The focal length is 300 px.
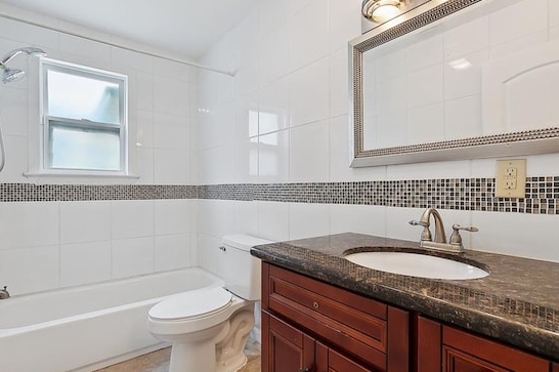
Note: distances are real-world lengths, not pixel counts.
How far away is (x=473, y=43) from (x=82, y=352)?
2.53m

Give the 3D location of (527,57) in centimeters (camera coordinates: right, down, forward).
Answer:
(77, -40, 91)

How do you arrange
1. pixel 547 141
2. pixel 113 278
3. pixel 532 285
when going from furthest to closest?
1. pixel 113 278
2. pixel 547 141
3. pixel 532 285

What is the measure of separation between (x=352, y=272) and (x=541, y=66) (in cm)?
84

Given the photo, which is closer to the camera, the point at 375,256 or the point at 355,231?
the point at 375,256

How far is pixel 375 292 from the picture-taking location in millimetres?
695

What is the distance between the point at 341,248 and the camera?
108 centimetres

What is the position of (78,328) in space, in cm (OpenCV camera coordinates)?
(-121, 86, 183)

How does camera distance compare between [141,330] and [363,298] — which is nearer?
[363,298]

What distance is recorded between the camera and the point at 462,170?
108cm

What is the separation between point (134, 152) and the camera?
2711 millimetres

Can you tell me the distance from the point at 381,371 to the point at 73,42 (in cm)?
299

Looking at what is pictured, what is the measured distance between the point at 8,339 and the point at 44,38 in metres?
2.07

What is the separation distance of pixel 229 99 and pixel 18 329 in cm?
201

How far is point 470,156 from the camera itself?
1035 mm

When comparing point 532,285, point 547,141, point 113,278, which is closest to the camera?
point 532,285

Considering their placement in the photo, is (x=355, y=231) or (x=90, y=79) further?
(x=90, y=79)

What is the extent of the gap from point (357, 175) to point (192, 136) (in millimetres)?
2073

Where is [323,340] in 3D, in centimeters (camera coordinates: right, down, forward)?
(13, 46, 88)

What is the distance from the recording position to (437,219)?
1055mm

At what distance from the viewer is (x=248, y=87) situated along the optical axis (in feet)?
7.50

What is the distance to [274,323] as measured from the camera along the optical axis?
1.07m

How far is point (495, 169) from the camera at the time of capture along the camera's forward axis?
3.25 ft
